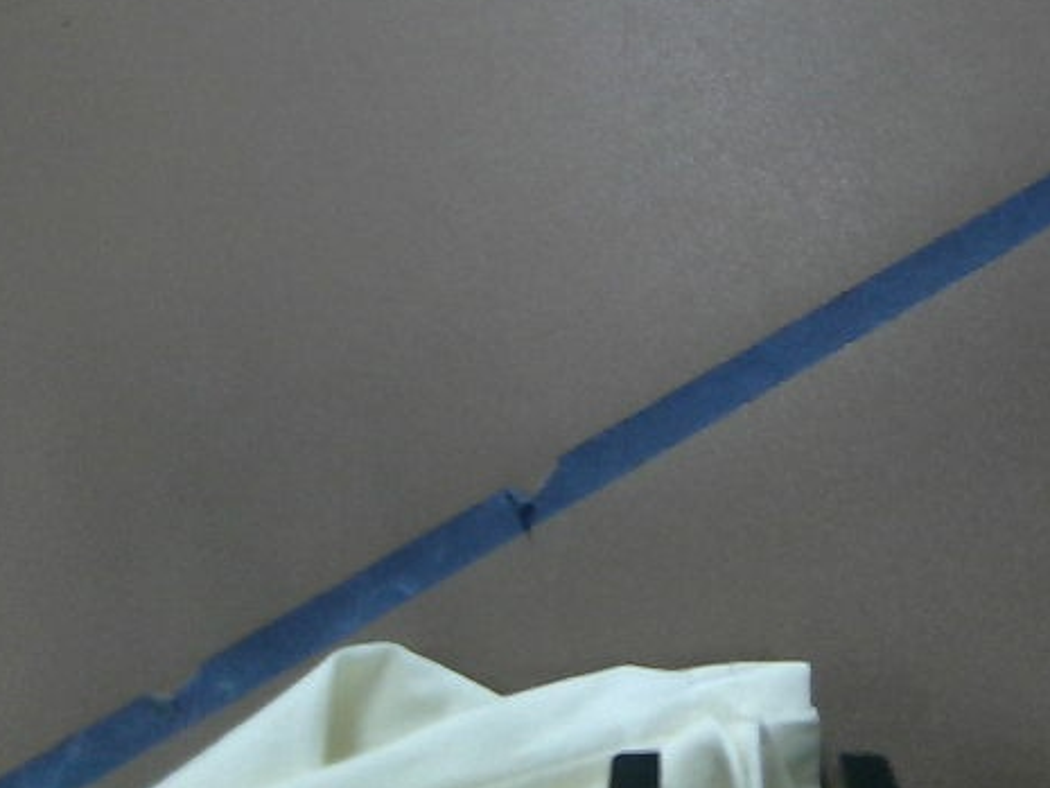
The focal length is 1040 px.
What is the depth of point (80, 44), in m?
0.283
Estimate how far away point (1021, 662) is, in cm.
18.1
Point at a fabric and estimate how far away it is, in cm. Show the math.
Pixel: (378, 723)
Endpoints: (247, 720), (816, 720)
Apparent size = 816 - 247 = 569 px
Physical size ~ 10.0 cm
Distance from the camera = focal length * physical size / apparent size = 1040 * 10.0 / 569 = 18.3 cm
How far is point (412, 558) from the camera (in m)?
0.205
